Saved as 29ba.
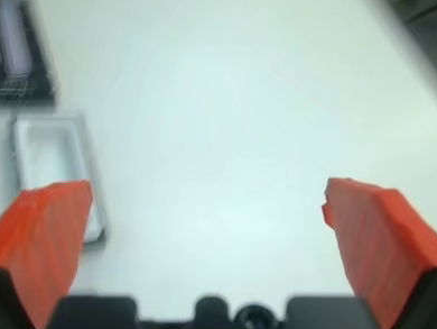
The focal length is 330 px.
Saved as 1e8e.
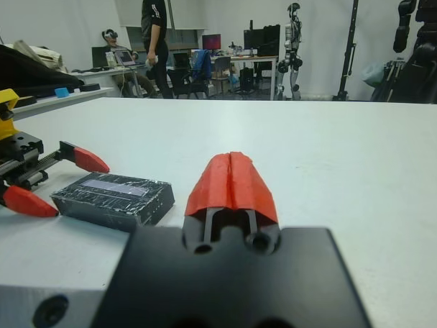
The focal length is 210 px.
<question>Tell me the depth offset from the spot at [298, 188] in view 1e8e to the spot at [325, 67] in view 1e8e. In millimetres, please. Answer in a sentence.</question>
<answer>Subtracting the depth of the spot at [298, 188] in view 1e8e from that of the spot at [325, 67] in view 1e8e gives 1981 millimetres.</answer>
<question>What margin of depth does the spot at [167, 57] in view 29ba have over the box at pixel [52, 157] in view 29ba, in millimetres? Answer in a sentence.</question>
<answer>The depth gap between the box at pixel [52, 157] in view 29ba and the farther spot at [167, 57] in view 29ba is 126 millimetres.</answer>
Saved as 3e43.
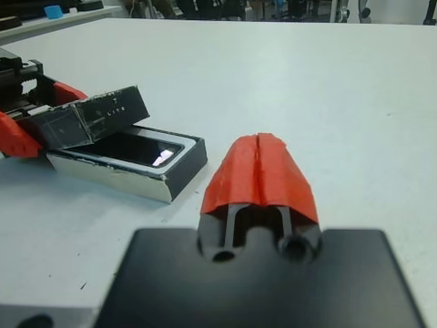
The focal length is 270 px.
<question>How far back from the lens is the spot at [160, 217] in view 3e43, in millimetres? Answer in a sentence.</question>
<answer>The distance from the camera to the spot at [160, 217] in view 3e43 comes out to 173 millimetres.</answer>
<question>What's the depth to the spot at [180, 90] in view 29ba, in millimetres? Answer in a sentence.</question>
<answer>The spot at [180, 90] in view 29ba is at a depth of 341 millimetres.</answer>
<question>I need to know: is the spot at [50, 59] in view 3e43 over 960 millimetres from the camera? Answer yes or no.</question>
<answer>no</answer>
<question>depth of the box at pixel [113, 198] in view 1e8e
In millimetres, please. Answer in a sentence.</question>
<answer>The distance from the camera to the box at pixel [113, 198] in view 1e8e comes out to 211 millimetres.</answer>
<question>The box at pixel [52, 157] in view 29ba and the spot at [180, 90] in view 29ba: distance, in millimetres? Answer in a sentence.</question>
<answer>A string stretched from the box at pixel [52, 157] in view 29ba to the spot at [180, 90] in view 29ba would measure 148 millimetres.</answer>
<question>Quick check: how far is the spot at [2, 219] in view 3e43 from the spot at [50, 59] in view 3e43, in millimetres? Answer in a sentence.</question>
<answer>The distance of the spot at [2, 219] in view 3e43 from the spot at [50, 59] in view 3e43 is about 424 millimetres.</answer>
